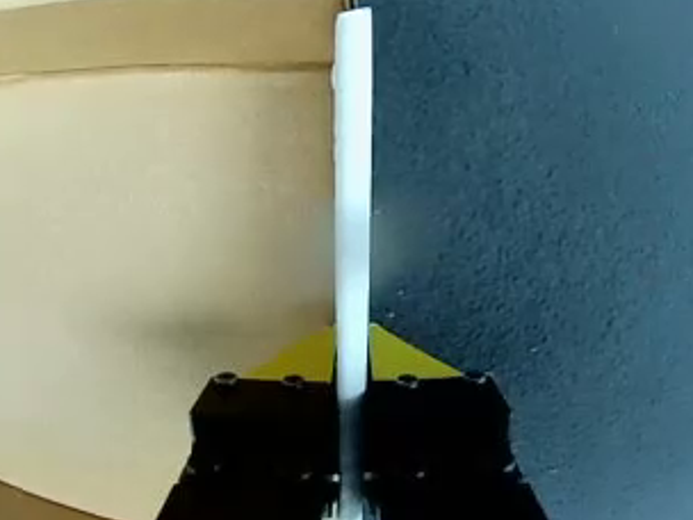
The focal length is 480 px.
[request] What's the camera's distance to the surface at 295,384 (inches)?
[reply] 3.3 in
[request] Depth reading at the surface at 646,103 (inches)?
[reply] 4.1 in
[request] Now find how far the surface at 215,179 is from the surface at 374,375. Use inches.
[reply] 2.4 in
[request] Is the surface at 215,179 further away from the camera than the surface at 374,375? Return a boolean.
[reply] true
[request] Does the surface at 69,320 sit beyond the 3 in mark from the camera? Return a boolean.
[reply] true
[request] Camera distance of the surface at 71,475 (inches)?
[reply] 4.9 in
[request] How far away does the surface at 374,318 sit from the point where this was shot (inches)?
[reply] 4.5 in
